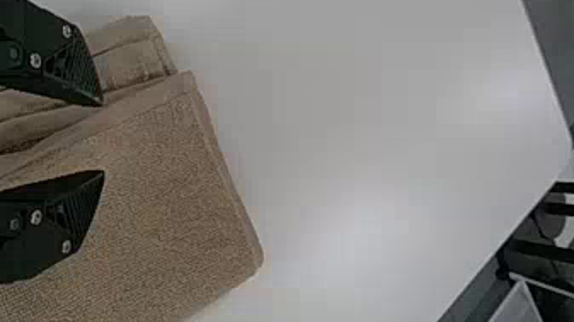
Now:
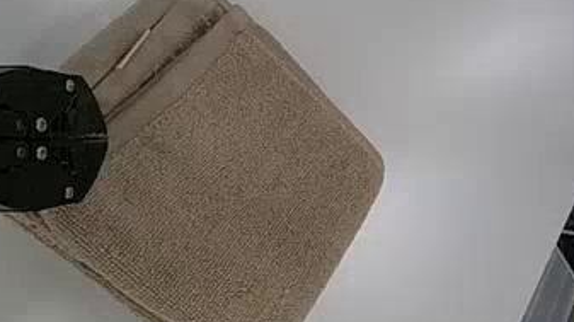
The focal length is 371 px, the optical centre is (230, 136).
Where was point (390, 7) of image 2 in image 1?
[298, 45]
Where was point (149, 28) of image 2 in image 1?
moved
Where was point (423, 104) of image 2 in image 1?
[316, 148]
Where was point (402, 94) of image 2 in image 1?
[293, 135]
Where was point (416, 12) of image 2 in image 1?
[329, 53]
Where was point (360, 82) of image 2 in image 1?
[243, 118]
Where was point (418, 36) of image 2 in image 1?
[326, 77]
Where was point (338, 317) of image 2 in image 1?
out of view
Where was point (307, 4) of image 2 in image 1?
[195, 32]
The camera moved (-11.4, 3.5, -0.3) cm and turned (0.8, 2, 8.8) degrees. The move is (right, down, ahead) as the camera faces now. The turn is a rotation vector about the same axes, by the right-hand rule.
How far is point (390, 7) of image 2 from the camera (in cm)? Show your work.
Same point in image 1: (298, 45)
Lens distortion: small
Without the rotation = (298, 45) rotated by (-0.8, -2, -8.8) degrees = (270, 43)
Disparity in x = 270 − 390 = -120 px
Pixels from centre = 270 − 230 = 40 px
Depth = (focal length × move right − pixels from centre × move ahead) ÷ disparity = (371 × (-11.4) − 40 × (-0.3)) ÷ (-120) = (-4229.4 − (-12)) ÷ (-120) = -4217.4 ÷ (-120) = 35.1 cm
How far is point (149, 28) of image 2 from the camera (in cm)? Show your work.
Same point in image 1: it moved, so can't triangulate
Depth ≈ 21.7 cm
